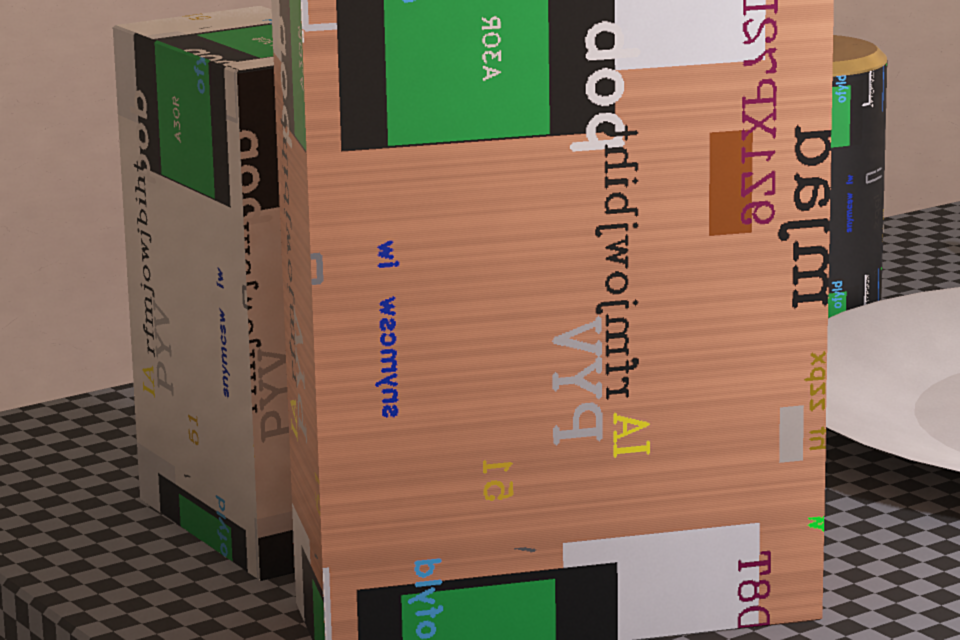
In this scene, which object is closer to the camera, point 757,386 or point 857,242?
point 757,386

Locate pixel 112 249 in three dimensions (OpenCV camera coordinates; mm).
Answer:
(-488, -94, 3763)

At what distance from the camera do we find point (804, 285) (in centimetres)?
87.3

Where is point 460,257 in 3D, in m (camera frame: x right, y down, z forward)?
(-0.006, -0.019, 0.845)

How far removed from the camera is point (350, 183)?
831mm

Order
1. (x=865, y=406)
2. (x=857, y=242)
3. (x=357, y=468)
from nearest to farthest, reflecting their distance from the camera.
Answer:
(x=357, y=468)
(x=865, y=406)
(x=857, y=242)

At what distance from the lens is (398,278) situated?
0.84 metres

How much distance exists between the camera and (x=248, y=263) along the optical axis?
3.002ft

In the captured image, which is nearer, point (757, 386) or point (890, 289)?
point (757, 386)

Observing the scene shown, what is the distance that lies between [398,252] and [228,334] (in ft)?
0.37

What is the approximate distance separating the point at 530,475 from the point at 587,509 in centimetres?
2.2

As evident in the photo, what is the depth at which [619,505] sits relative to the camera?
0.88 metres

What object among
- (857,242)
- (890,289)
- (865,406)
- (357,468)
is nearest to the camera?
(357,468)

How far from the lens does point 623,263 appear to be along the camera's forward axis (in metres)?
0.86

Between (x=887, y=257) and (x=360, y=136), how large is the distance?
52.7cm

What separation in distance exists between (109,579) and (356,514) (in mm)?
129

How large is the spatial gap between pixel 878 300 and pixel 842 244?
1.52 inches

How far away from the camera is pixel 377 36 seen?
0.82m

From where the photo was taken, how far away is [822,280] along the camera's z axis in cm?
87.4

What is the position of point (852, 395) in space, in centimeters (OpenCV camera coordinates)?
(14.2, 2.9, 108.3)

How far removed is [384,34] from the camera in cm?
82.0

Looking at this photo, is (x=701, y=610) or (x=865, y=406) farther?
(x=865, y=406)

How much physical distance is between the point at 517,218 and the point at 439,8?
69 millimetres
